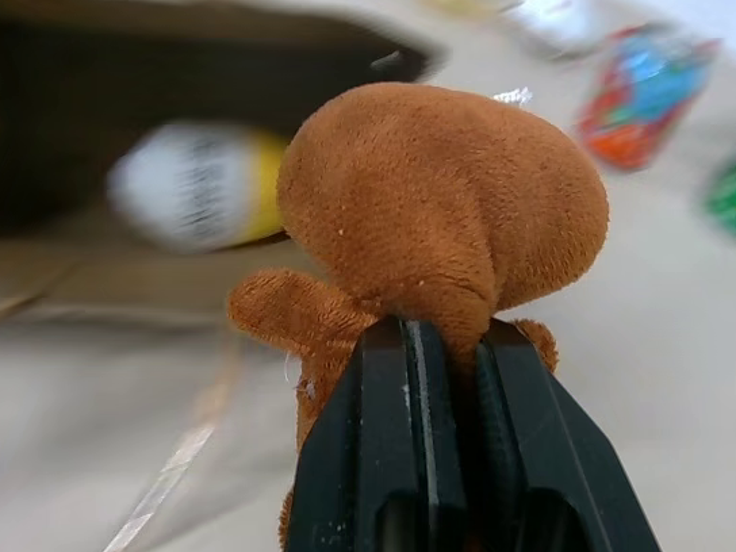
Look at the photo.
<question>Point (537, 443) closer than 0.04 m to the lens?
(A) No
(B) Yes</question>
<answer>A</answer>
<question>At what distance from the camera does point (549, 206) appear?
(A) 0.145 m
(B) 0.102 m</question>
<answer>B</answer>
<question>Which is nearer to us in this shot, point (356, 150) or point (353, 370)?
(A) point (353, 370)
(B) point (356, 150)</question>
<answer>A</answer>
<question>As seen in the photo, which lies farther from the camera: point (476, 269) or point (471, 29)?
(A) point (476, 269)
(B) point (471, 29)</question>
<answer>B</answer>
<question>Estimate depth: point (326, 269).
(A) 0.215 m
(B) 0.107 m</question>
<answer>B</answer>
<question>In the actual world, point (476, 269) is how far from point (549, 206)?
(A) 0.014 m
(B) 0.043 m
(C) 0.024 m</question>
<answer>C</answer>
